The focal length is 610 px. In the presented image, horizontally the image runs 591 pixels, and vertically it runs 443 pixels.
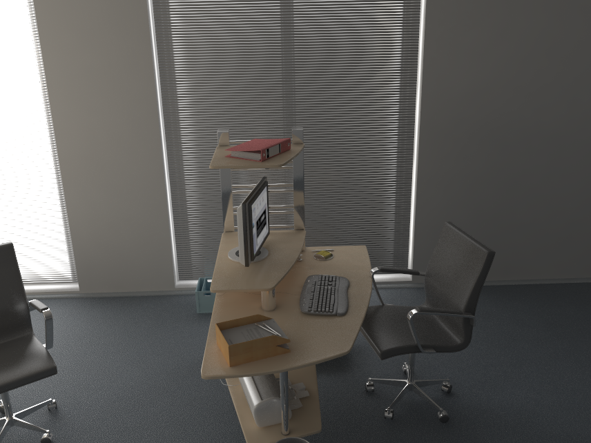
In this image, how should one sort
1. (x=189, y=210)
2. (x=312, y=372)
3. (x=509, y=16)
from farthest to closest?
(x=189, y=210)
(x=509, y=16)
(x=312, y=372)

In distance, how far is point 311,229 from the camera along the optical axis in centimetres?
508

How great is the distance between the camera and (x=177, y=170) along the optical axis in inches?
191

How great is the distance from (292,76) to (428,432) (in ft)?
8.78

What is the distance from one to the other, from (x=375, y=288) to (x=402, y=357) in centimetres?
74

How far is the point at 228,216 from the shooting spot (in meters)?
4.03

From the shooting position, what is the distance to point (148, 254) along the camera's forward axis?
16.5ft

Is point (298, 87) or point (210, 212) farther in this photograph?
point (210, 212)

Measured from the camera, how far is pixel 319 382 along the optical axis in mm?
3972

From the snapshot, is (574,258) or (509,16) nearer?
(509,16)

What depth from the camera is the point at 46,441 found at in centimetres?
345

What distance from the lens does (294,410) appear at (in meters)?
3.28

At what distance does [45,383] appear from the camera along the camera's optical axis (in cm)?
402

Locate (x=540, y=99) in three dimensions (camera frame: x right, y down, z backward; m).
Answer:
(1.87, -0.94, -4.67)

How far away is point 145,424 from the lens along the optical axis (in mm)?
3628

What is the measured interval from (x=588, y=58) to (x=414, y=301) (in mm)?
2266

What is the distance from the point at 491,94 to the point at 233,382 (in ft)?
9.43

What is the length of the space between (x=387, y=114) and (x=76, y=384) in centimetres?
296

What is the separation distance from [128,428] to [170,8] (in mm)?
2883

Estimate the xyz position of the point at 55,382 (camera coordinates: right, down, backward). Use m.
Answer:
(-1.58, 1.06, -4.03)

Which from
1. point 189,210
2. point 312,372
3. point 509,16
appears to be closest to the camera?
point 312,372

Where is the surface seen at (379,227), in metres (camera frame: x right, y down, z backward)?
(0.70, 0.05, -5.09)

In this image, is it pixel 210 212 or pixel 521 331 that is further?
pixel 210 212
